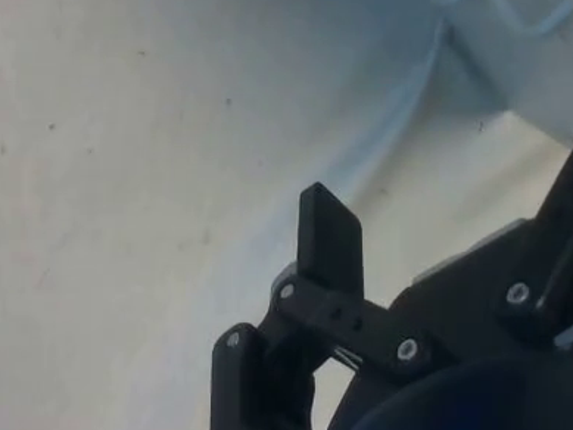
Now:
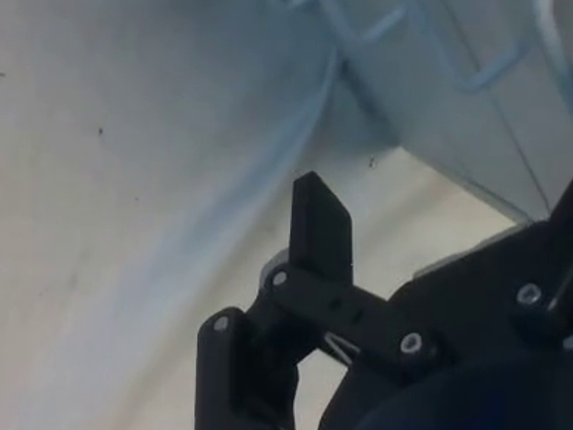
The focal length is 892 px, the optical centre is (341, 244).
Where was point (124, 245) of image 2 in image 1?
[249, 206]
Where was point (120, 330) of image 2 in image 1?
[247, 284]
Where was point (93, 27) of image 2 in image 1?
[217, 8]
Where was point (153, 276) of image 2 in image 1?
[276, 235]
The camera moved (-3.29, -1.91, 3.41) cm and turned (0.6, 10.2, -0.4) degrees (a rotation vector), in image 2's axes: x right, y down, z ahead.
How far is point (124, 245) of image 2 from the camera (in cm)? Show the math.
Same point in image 1: (249, 206)
Lens distortion: small
Without the rotation = (249, 206) rotated by (-0.6, -10.2, 0.4) degrees = (84, 213)
Disparity in x = 84 - 124 = -40 px
Pixels from centre = 84 - 341 = -257 px
Depth = (focal length · move right - pixels from centre · move ahead) / disparity = (892 · (-3.29) - (-257) · 3.41) / (-40) = (-2934.68 - (-876.37)) / (-40) = -2058.31 / (-40) = 51.5 cm
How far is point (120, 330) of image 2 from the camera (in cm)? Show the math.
Same point in image 1: (247, 284)
Lens distortion: small
Without the rotation = (247, 284) rotated by (-0.6, -10.2, 0.4) degrees = (81, 294)
Disparity in x = 81 - 120 = -39 px
Pixels from centre = 81 - 341 = -260 px
Depth = (focal length · move right - pixels from centre · move ahead) / disparity = (892 · (-3.29) - (-260) · 3.41) / (-39) = (-2934.68 - (-886.6)) / (-39) = -2048.08 / (-39) = 52.5 cm
